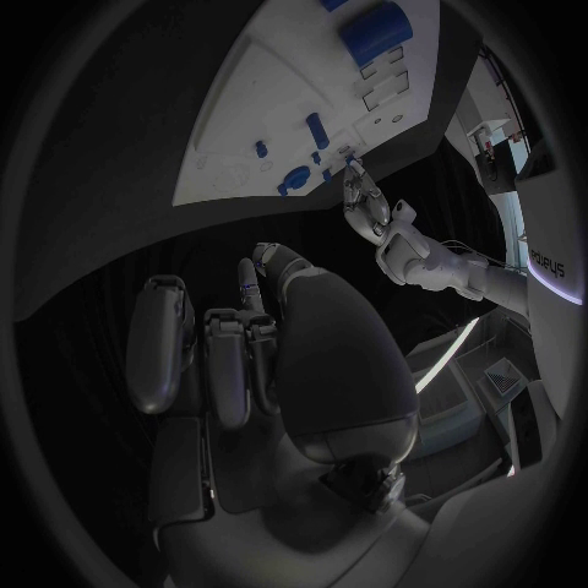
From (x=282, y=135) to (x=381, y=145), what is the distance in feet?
1.037

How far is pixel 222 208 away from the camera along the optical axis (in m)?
0.317

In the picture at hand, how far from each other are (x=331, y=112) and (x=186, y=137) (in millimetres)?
179

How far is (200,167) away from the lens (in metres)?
0.170

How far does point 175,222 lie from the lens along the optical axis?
0.254 metres

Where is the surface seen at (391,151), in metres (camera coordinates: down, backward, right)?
(-0.340, -0.365, 0.300)

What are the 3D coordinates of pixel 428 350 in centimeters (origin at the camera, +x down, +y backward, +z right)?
(66.3, -181.8, 197.0)

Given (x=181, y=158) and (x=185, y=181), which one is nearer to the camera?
(x=181, y=158)

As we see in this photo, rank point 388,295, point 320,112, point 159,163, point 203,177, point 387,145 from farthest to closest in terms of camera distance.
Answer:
point 388,295, point 387,145, point 203,177, point 320,112, point 159,163

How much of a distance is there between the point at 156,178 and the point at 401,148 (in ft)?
1.971

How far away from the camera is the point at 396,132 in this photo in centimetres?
25.9

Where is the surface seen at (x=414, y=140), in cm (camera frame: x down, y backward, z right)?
(-35.8, -31.6, 36.1)

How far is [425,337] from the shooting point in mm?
1039

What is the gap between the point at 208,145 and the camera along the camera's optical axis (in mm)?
133

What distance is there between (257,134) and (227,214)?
23.0 cm

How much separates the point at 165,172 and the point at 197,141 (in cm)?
6.4

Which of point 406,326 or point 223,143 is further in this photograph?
point 406,326

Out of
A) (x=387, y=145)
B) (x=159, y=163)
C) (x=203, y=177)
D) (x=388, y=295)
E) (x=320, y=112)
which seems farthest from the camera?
(x=388, y=295)

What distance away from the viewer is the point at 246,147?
0.167 meters

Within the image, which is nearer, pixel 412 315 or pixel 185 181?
pixel 185 181

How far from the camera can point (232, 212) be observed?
1.170 feet

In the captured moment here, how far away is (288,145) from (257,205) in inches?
8.30

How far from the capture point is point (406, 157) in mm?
436
